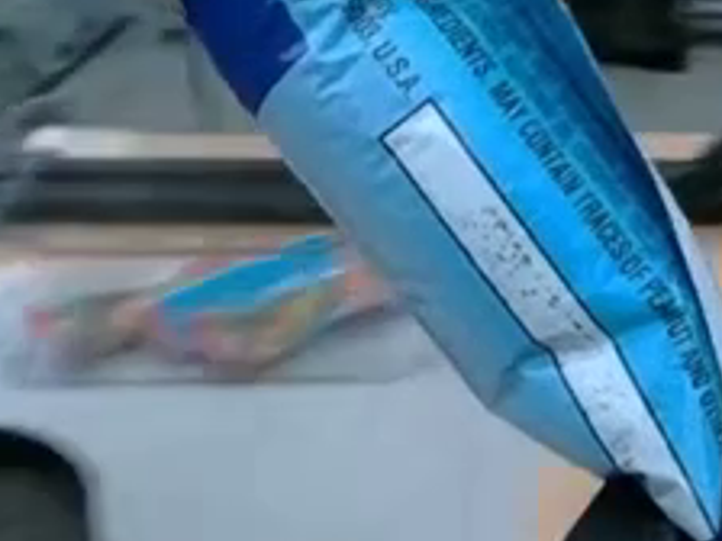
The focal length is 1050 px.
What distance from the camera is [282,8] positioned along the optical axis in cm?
9.0

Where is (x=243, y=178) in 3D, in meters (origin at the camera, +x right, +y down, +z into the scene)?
(-0.081, -0.066, 0.791)

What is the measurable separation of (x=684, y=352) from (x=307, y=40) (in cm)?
4.2

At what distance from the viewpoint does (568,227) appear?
0.089m

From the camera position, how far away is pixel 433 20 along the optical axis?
89 mm

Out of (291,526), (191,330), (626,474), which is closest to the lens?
(626,474)

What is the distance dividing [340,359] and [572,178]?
1.602ft

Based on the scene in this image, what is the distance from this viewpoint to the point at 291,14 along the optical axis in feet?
0.295

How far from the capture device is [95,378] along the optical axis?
1.914 feet

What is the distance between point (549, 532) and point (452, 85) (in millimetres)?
390

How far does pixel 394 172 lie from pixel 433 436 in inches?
17.28

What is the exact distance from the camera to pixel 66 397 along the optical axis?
1.875 feet

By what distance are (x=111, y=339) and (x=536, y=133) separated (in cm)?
52.4

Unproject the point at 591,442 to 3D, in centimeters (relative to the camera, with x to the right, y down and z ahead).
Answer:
(2.0, 1.5, 8.8)

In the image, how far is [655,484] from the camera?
86mm

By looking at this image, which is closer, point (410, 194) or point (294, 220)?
point (410, 194)

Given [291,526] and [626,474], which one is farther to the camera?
[291,526]

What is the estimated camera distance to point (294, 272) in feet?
1.999

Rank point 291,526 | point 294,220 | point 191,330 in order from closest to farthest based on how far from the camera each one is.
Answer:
point 291,526, point 191,330, point 294,220

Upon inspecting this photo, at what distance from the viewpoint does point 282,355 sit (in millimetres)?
575

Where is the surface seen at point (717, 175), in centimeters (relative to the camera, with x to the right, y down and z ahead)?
(25.5, -6.9, 72.1)

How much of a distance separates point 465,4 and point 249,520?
0.411 meters

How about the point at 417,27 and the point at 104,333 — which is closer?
the point at 417,27
